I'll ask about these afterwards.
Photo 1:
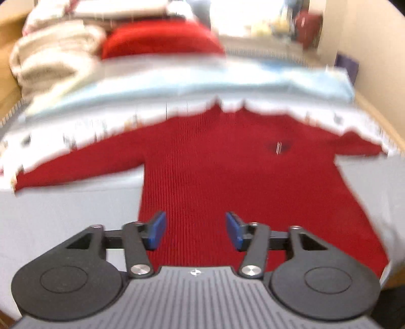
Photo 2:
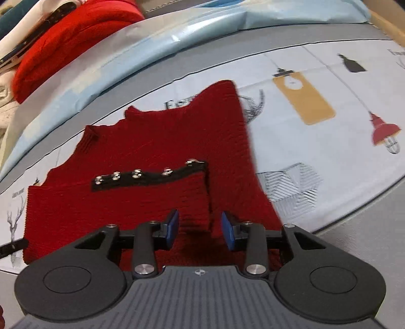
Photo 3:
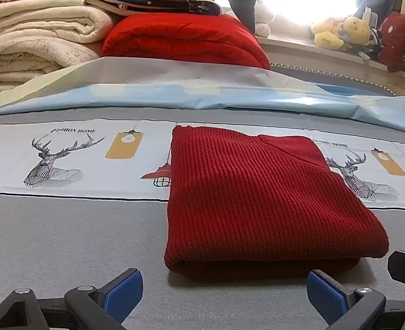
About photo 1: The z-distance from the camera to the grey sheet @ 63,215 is 322 mm.
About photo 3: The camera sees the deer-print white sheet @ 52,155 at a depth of 558 mm.
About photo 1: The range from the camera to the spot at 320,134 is 503 mm.
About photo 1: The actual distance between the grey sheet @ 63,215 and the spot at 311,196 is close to 544 mm.
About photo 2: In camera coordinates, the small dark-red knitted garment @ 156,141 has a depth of 255 mm.
